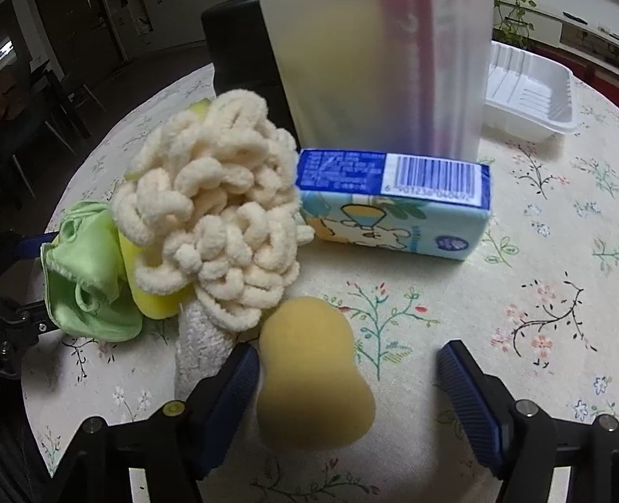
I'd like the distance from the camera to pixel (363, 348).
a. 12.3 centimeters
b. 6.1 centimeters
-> a.
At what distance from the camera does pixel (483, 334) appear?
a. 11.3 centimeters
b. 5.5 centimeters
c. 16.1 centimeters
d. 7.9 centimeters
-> a.
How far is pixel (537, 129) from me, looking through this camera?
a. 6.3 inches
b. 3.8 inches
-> a.
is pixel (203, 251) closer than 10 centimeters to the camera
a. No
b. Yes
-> b.
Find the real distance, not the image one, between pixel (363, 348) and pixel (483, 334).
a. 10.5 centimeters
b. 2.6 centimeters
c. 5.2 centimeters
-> c.
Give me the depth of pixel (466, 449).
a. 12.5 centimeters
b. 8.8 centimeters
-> b.
